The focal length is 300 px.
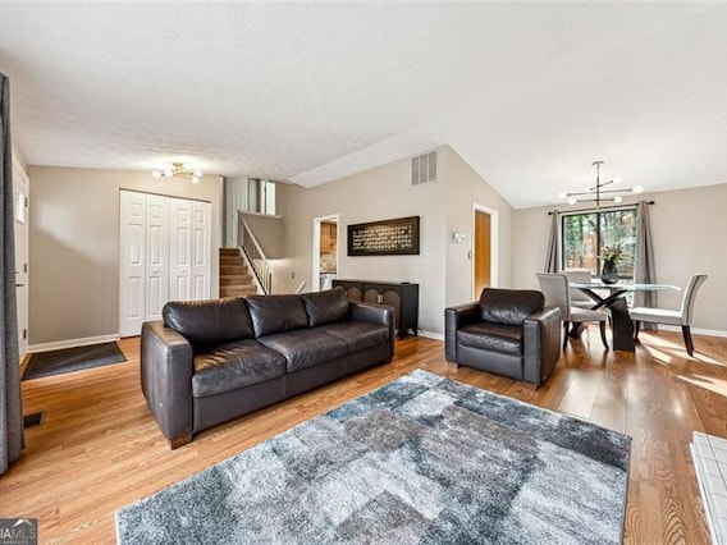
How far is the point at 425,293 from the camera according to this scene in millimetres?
4716

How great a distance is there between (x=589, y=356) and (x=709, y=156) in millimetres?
3200

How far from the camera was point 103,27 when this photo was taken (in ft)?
5.80

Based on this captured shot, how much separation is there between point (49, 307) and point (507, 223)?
305 inches

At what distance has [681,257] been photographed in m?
4.95

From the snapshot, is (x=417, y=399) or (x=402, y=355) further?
(x=402, y=355)

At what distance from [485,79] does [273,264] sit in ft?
20.6

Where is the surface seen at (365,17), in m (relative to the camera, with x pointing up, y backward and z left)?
(1.58, -1.87, -0.02)

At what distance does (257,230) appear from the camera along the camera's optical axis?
25.6ft

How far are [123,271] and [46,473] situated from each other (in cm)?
365

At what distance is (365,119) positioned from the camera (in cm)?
332

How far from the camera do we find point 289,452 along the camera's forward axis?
1818 millimetres

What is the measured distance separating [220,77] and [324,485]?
2.87 metres

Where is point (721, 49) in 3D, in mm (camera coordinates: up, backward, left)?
(1850, -2459, -2969)

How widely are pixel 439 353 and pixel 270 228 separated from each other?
5.73 m

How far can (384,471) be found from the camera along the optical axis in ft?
5.40

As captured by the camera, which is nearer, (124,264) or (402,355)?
(402,355)

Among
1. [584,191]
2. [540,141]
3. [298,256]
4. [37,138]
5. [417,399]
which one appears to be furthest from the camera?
[298,256]

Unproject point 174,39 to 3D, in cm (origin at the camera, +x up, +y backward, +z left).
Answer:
(147, -192, 118)

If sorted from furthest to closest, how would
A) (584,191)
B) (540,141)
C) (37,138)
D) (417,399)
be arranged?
(584,191) > (540,141) > (37,138) > (417,399)

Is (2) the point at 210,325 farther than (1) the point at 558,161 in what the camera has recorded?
No

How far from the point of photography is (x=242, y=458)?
1767 millimetres

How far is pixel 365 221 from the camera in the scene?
5.57 m
